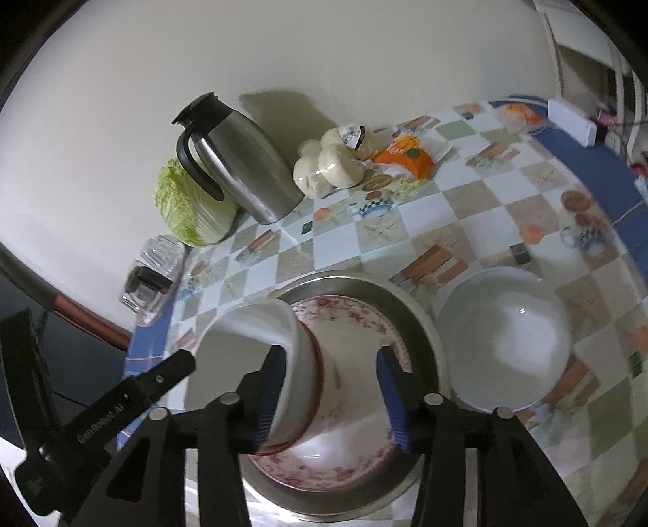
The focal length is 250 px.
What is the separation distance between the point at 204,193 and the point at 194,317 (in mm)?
246

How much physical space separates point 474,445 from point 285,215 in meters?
0.451

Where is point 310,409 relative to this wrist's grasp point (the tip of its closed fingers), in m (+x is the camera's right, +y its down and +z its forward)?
(-0.012, 0.038, 0.009)

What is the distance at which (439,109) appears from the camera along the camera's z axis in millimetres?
385

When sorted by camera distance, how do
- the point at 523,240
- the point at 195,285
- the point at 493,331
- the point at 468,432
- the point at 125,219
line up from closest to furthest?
the point at 468,432 → the point at 493,331 → the point at 523,240 → the point at 195,285 → the point at 125,219

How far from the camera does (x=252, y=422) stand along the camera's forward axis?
70 millimetres

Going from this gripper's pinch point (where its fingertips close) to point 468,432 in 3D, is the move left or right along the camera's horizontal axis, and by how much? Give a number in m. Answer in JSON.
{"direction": "right", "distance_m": 0.044}

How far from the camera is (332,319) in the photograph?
0.244m

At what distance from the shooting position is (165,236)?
57.4cm

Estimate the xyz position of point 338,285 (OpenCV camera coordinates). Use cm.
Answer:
(1.0, -0.1, 23.9)

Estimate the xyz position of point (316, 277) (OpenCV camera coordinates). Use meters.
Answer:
(-0.013, -0.008, 0.256)

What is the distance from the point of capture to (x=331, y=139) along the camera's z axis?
1.246 ft

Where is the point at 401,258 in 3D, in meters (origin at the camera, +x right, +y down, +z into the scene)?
(0.087, -0.033, 0.285)

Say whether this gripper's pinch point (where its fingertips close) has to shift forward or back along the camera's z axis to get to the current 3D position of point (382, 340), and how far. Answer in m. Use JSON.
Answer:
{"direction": "forward", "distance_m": 0.075}

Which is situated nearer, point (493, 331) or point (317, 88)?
point (493, 331)

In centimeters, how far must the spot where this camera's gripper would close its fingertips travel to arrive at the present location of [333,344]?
11.7

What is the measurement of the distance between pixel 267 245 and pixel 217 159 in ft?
0.582

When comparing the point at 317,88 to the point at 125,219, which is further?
the point at 125,219

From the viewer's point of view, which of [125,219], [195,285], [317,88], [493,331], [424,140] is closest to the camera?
[493,331]

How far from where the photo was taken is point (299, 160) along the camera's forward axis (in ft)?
1.261

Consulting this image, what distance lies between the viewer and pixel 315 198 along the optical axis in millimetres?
407

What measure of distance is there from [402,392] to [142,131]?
2.171 ft

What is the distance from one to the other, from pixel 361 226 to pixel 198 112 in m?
0.317

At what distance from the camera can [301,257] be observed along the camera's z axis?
364 mm

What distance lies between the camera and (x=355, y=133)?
36.0cm

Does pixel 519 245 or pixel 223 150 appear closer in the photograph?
pixel 519 245

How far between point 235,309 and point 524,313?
9.69 inches
